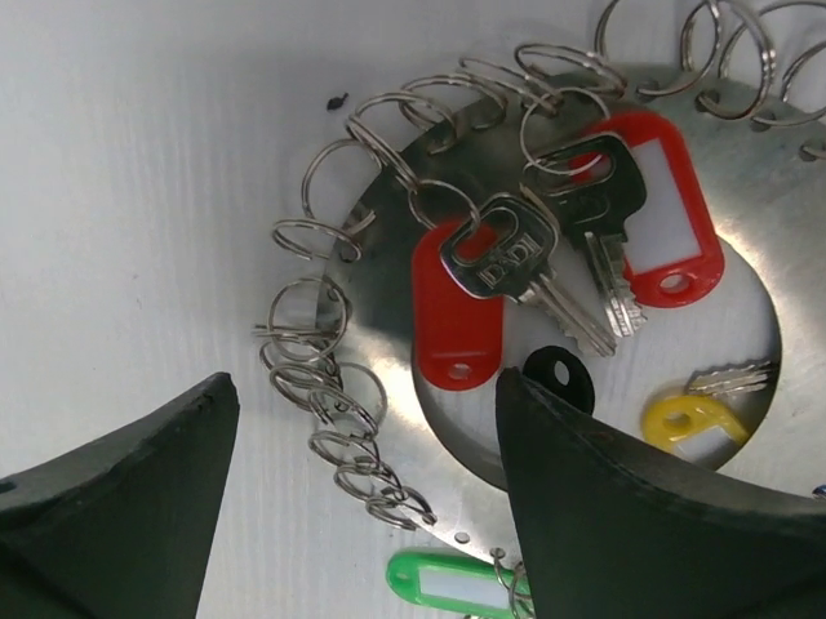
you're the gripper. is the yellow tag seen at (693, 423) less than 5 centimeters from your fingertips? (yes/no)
no
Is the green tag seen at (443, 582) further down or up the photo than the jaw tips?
The green tag seen at (443, 582) is further down in the photo.
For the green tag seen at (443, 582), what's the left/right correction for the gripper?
Just about 26 millimeters right.
